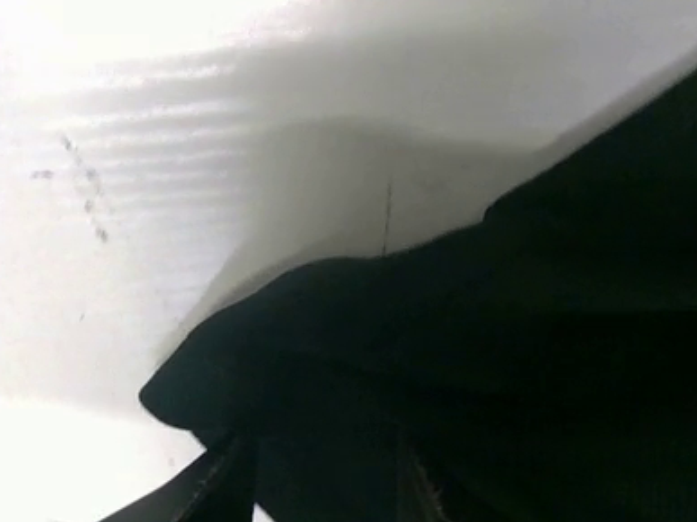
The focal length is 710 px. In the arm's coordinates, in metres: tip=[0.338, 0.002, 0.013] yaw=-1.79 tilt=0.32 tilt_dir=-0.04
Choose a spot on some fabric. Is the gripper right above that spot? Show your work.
Fabric: pixel (665, 360)
Going straight down, the gripper lands at: (322, 436)
Gap right in the image ≈ 0.064 m
Gap up in the image ≈ 0.025 m
Image right, in the arm's axes = (cos(yaw), sin(yaw)) = (cos(-1.79), sin(-1.79)) = (-0.217, -0.976)
Image up, in the arm's axes = (-sin(yaw), cos(yaw)) = (0.976, -0.217)
Move = gap right · image right + gap up · image up = 0.064 · (-0.217, -0.976) + 0.025 · (0.976, -0.217) = (0.011, -0.068) m
New position = tip + move = (0.338, 0.002) + (0.011, -0.068) = (0.349, -0.066) m
Distance to move = √(0.011² + (-0.068)²) = 0.069 m
Lined up (within 0.02 m)? 0.069 ≥ 0.02, so no
